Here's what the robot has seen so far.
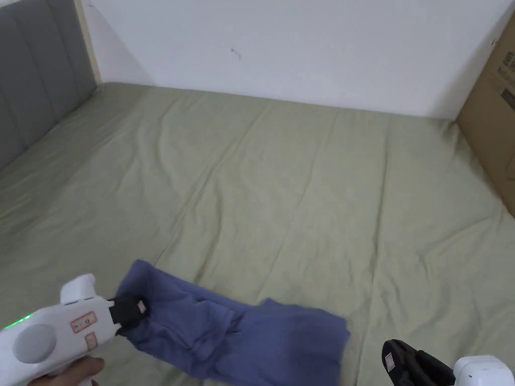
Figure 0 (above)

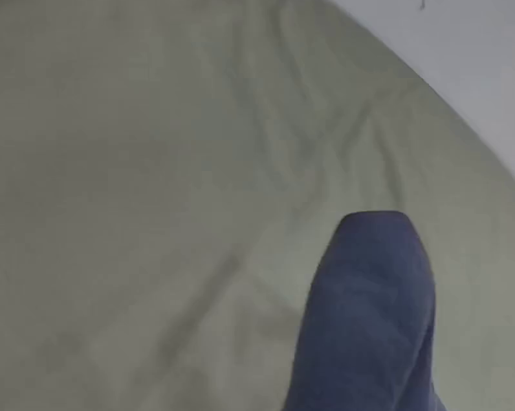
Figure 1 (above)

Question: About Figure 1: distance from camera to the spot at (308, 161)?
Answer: Looking through the camera, the spot at (308, 161) is about 35.8 cm away.

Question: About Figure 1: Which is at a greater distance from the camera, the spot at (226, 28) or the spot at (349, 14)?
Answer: Of the spot at (226, 28) and the spot at (349, 14), the one sitting further away is the spot at (349, 14).

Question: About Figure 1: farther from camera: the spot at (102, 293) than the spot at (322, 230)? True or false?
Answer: False

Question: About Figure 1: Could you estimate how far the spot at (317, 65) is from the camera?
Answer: The spot at (317, 65) appears at a camera distance of 55.7 cm.

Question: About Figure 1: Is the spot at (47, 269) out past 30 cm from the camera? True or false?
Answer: False

